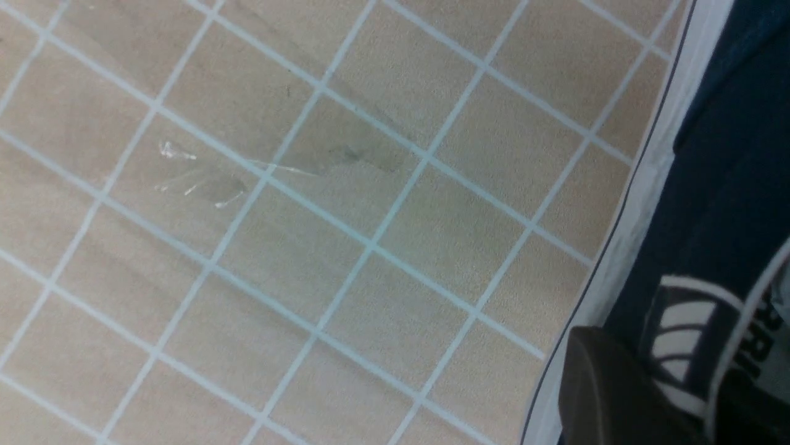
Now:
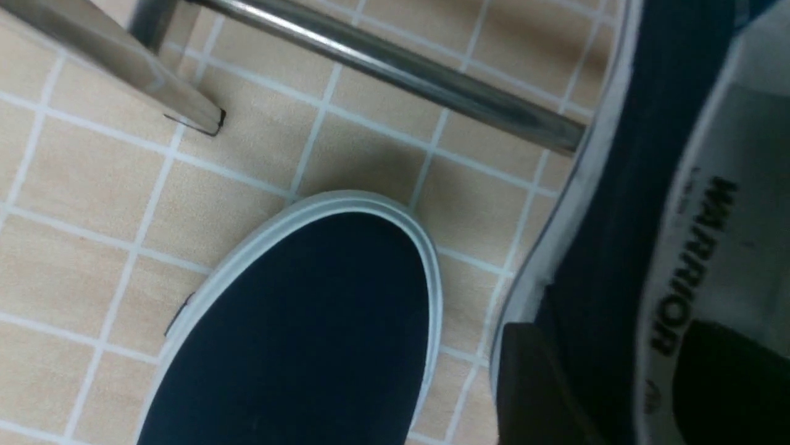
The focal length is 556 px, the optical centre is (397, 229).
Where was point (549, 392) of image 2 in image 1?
on the gripper
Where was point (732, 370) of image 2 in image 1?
on the gripper
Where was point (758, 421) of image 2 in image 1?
on the gripper
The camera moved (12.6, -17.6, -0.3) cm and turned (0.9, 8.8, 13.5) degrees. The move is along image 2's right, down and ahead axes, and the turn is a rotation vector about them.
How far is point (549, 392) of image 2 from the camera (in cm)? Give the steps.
Same point in image 1: it moves with the camera, so can't triangulate
Estimated depth ≈ 9.1 cm
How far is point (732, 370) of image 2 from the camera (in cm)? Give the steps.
Same point in image 1: it moves with the camera, so can't triangulate
Estimated depth ≈ 9.9 cm
